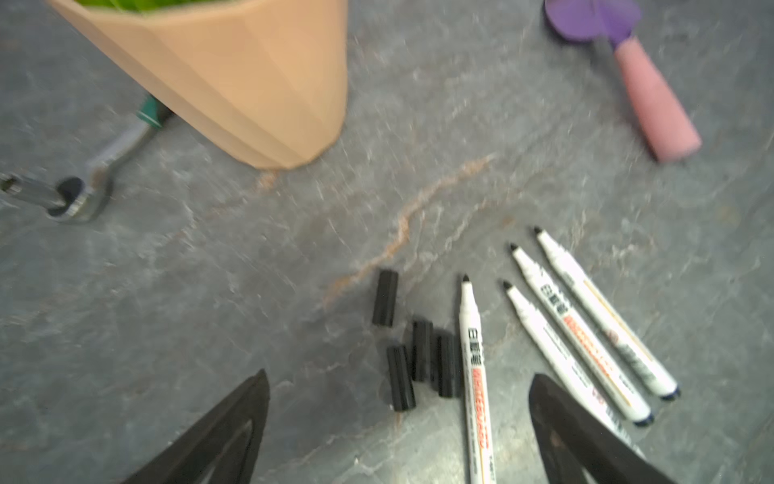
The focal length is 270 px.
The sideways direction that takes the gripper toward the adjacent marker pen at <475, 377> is right.
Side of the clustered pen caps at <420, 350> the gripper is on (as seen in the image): left
